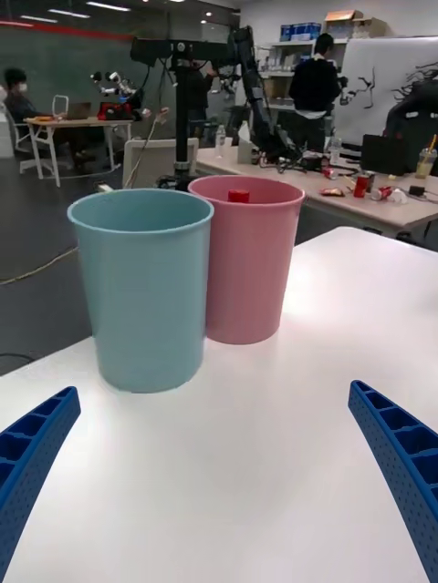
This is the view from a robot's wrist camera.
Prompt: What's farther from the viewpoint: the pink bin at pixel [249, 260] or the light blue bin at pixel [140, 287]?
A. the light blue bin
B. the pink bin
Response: B

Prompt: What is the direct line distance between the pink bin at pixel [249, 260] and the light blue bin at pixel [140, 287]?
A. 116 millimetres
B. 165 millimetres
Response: B

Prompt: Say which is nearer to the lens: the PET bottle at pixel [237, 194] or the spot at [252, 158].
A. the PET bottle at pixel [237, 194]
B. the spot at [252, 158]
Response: A

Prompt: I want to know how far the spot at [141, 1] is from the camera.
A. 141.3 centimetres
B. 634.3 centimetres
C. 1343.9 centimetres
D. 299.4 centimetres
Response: B

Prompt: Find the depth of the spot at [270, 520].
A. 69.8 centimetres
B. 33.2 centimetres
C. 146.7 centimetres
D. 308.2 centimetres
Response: B

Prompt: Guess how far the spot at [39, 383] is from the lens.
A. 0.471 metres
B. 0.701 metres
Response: A

